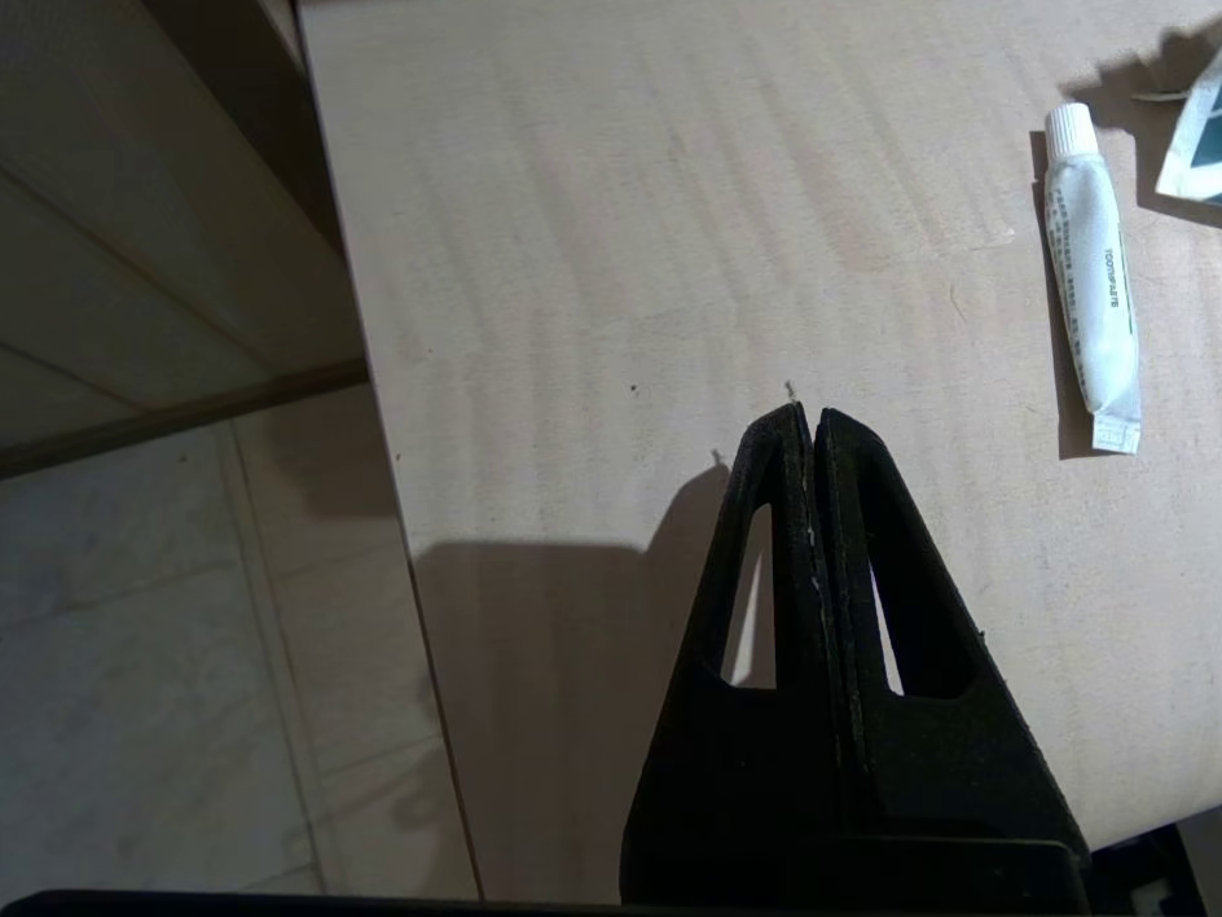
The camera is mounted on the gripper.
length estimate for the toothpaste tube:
8 centimeters
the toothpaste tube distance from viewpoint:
17 centimeters
